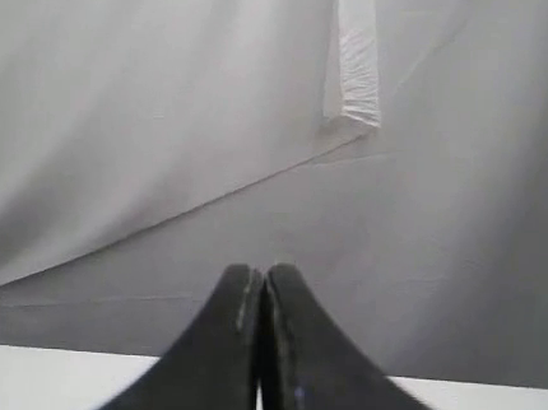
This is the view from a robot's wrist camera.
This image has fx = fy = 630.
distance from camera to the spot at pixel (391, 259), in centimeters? Around 115.7 centimeters.
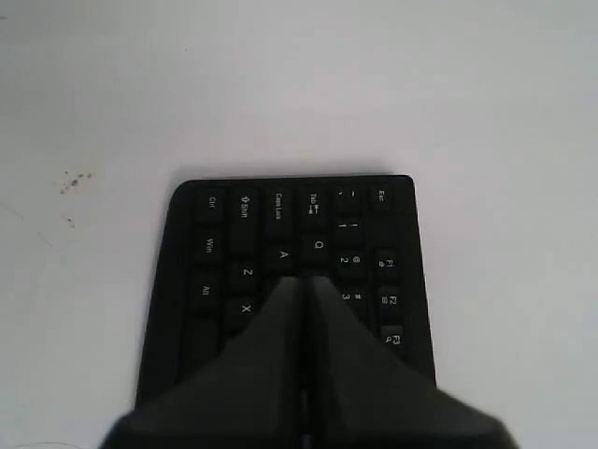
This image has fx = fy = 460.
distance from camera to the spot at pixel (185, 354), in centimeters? Around 22.9 centimeters.
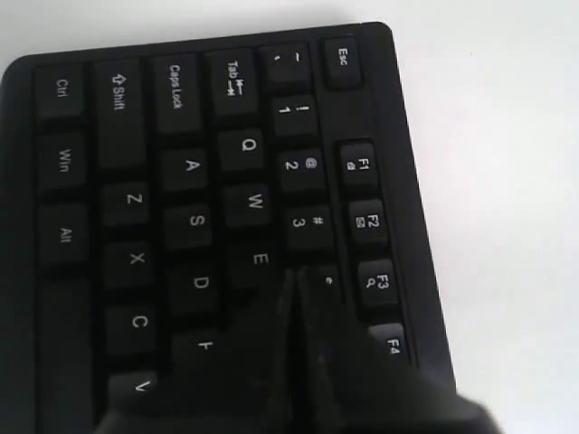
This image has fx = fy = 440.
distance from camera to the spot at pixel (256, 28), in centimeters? Around 17.3 centimeters.
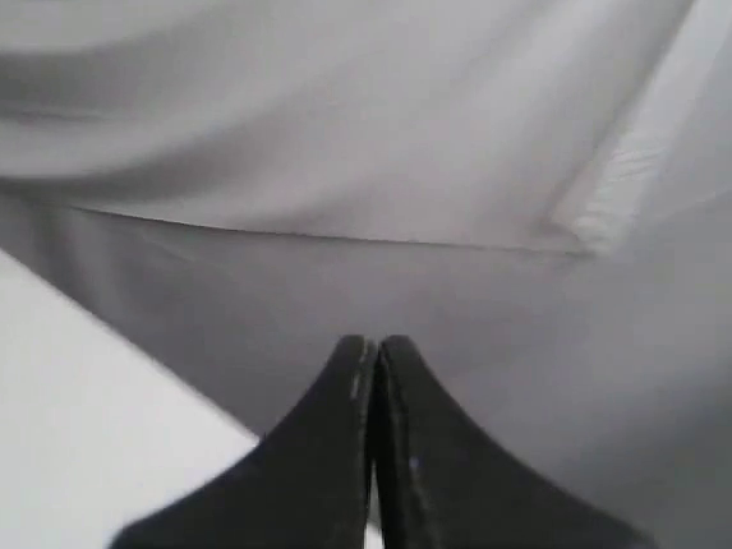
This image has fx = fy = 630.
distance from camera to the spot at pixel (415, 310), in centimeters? Around 101.8 centimeters.
